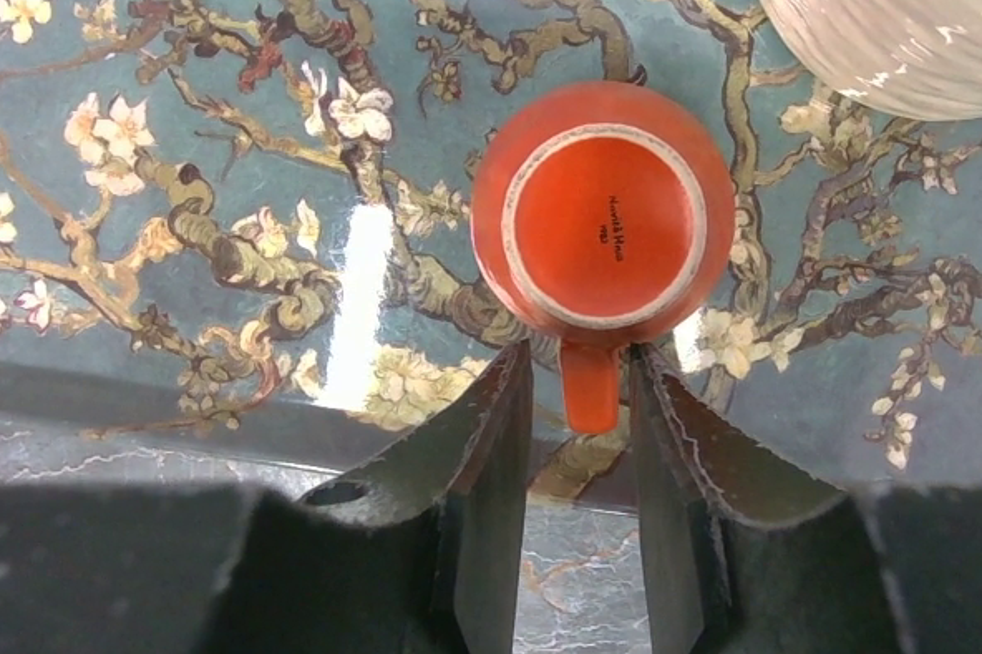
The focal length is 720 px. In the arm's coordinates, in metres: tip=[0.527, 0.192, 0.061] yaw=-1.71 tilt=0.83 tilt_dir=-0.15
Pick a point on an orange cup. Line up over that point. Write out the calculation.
Orange cup: at (602, 181)
Where the gripper would land: (579, 356)
Gap right in the picture: about 0.004 m
Gap up in the picture: about 0.035 m
Picture right, in the arm's axes = (cos(yaw), sin(yaw)) = (cos(-1.71), sin(-1.71)) = (-0.139, -0.990)
Picture up, in the arm's axes = (-sin(yaw), cos(yaw)) = (0.990, -0.139)
Move = gap right * picture right + gap up * picture up = 0.004 * (-0.139, -0.990) + 0.035 * (0.990, -0.139) = (0.034, -0.009) m
New position = tip + move = (0.527, 0.192) + (0.034, -0.009) = (0.561, 0.183) m
Distance to move = sqrt(0.034^2 + (-0.009)^2) = 0.035 m
Lined up to begin with (within 0.02 m)? 0.035 >= 0.02, so no
